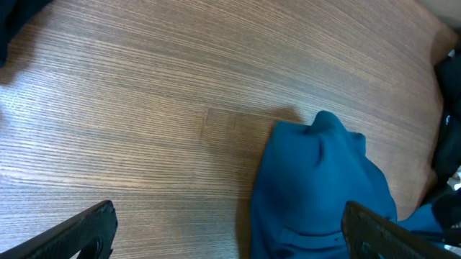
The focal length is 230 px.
The gripper tips — how far from the teal fabric near (318, 173)?
1: 83 millimetres
2: 168 millimetres
Answer: 2: 168 millimetres
What planar nudge makes the fingers point straight at the black garment near (13, 22)?
1: left 164 millimetres, then down 68 millimetres
2: right 164 millimetres, then down 68 millimetres
3: left 164 millimetres, then up 68 millimetres
4: right 164 millimetres, then up 68 millimetres
Answer: 3: left 164 millimetres, then up 68 millimetres
Is the black garment near (13, 22) still farther away than 200 millimetres along the line the tool tip is pointing?
1: No
2: Yes
Answer: 1: No
